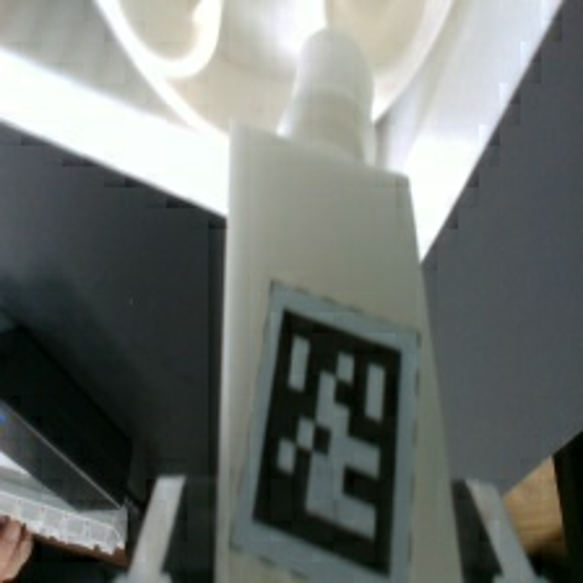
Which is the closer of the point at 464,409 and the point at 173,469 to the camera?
the point at 464,409

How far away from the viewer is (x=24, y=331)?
0.893ft

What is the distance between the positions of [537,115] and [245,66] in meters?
0.109

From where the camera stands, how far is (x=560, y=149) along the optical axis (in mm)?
162

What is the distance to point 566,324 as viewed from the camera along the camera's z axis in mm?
212

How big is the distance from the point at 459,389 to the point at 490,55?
162 millimetres

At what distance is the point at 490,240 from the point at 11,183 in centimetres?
22.9

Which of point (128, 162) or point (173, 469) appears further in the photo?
point (173, 469)

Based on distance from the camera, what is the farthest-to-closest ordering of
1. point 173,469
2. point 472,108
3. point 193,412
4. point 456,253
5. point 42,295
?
point 173,469 → point 193,412 → point 42,295 → point 456,253 → point 472,108

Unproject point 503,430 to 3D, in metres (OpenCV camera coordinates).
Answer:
(0.137, 0.053, 0.272)

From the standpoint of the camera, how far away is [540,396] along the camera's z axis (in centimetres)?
24.8

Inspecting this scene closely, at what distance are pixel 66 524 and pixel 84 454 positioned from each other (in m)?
0.090

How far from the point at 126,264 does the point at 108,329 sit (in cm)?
4.9

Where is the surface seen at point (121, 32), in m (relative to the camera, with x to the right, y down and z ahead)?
(-0.051, -0.042, 0.120)

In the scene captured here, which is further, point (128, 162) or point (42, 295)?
point (42, 295)

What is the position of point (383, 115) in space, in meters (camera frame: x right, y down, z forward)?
(0.030, -0.033, 0.140)

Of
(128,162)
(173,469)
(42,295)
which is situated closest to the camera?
(128,162)

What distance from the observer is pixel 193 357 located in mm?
266

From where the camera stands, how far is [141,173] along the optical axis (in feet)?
0.487

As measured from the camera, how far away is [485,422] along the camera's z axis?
0.270m

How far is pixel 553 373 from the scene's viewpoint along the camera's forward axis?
23.5cm

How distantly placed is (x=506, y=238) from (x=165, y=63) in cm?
15.1

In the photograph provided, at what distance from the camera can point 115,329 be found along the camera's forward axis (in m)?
0.258
